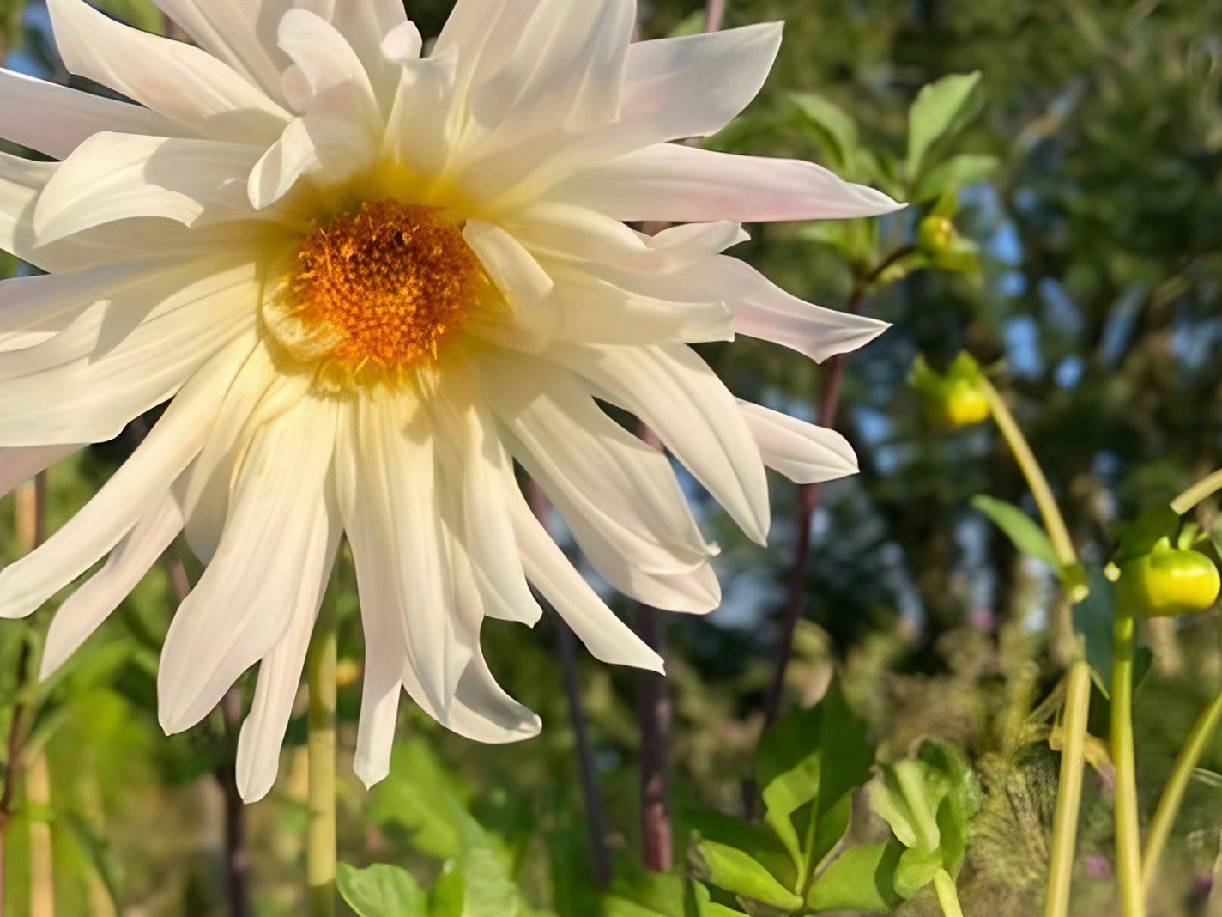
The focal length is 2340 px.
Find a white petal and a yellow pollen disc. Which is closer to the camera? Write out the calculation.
White petal: pixel (719, 189), depth ≈ 28.6 cm
Yellow pollen disc: pixel (384, 285), depth ≈ 31.7 cm
Comparison: 28.6 < 31.7
Closer to the camera: white petal
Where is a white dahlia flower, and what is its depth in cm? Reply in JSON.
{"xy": [368, 288], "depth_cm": 31.8}
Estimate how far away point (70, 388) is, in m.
0.301
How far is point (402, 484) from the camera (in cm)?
31.8
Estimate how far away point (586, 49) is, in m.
0.273
